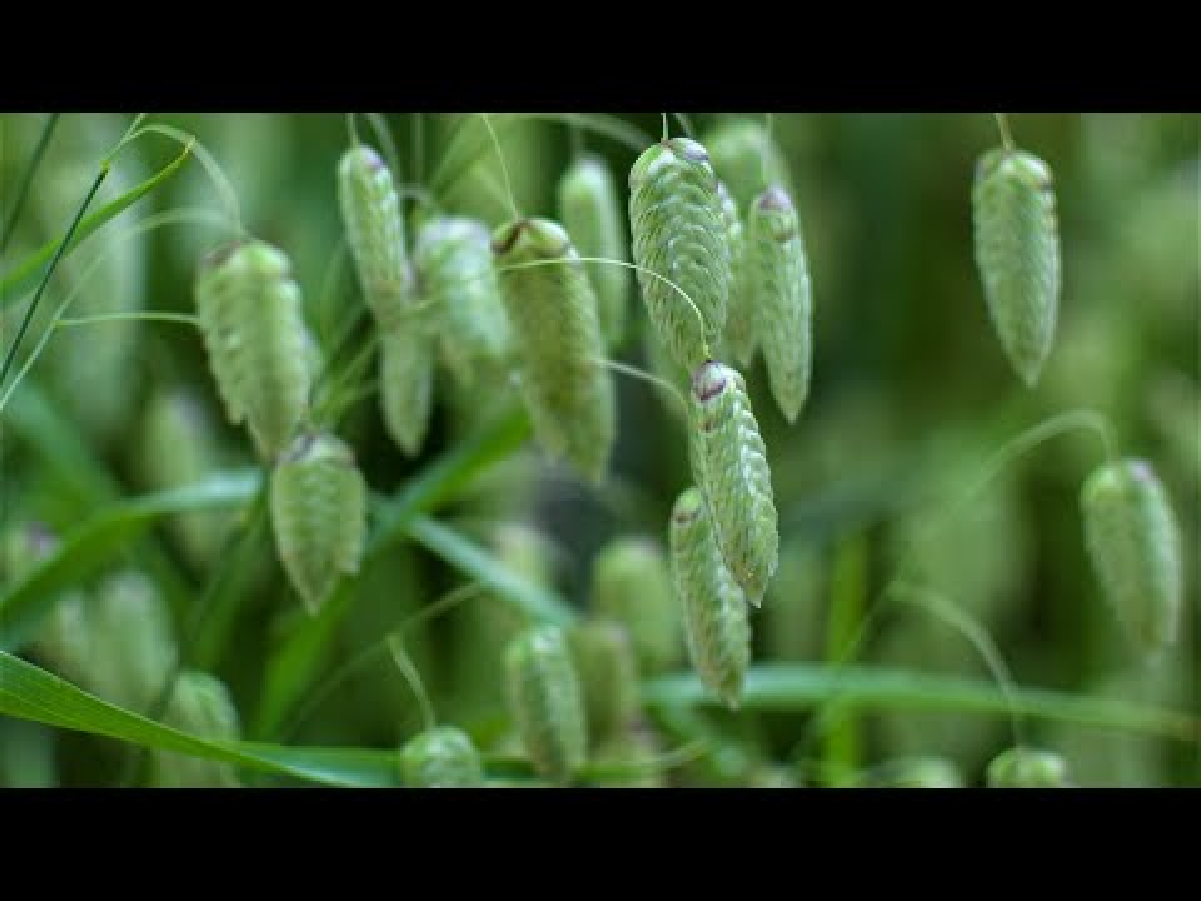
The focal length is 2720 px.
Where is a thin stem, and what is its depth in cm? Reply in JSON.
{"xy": [974, 639], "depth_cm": 18.1}
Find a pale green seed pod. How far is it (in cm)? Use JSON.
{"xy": [556, 344], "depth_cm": 15.8}
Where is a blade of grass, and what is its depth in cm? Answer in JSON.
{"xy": [381, 539], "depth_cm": 18.0}
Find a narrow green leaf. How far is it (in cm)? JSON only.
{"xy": [489, 571], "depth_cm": 19.7}
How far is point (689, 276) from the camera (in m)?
0.145
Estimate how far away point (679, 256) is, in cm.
14.5
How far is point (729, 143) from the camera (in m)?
0.184
